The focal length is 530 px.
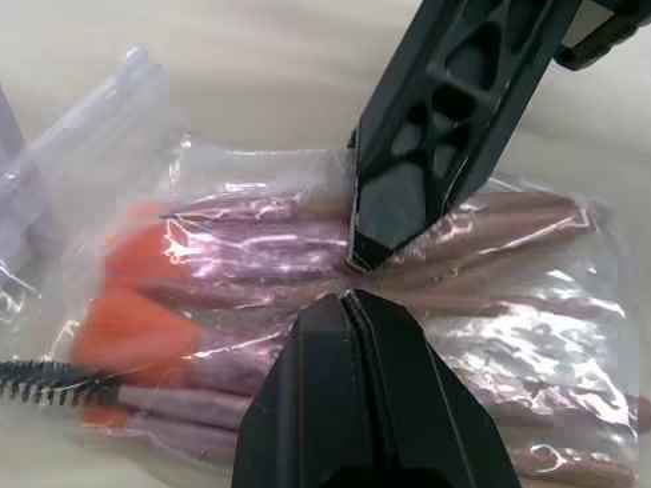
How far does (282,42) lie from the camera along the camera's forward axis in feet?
0.67

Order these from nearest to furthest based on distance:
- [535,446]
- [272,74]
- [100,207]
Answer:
[535,446]
[100,207]
[272,74]

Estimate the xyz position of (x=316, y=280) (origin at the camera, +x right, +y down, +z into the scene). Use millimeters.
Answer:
(-2, 8, 107)

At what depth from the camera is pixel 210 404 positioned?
0.290ft

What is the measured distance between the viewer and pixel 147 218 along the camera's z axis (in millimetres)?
118

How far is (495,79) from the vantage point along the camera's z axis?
0.308ft

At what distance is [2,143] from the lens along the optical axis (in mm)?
97

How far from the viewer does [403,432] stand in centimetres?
5.9

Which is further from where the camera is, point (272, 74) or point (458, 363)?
point (272, 74)

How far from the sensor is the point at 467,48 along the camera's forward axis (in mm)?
94

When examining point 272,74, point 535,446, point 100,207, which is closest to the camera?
point 535,446

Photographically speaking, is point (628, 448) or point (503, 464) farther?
point (628, 448)

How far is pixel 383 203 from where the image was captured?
0.338ft

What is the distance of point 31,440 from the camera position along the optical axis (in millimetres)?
94

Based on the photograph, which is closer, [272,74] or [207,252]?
[207,252]

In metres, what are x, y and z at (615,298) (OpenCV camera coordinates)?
(0.063, 0.012, 0.116)

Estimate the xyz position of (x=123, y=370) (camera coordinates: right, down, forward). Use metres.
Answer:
(-0.036, 0.023, 0.091)

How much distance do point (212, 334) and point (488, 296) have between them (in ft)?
0.18

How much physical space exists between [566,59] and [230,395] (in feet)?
0.35

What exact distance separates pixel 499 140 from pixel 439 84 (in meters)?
0.02

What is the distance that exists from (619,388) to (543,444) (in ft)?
0.07

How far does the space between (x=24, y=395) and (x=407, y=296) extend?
0.08 meters

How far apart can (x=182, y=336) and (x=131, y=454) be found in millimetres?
22
